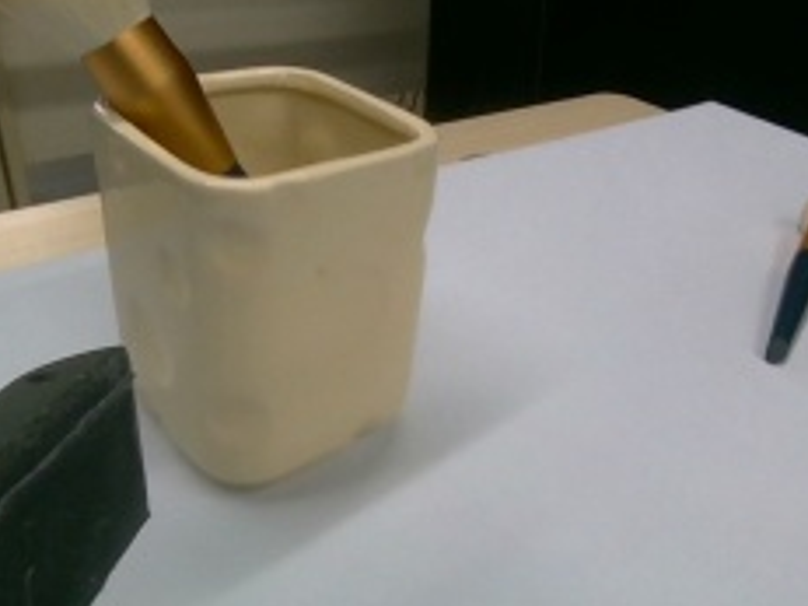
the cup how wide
3.8 inches
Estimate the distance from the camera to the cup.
7.6 inches
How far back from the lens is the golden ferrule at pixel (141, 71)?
8.0 inches
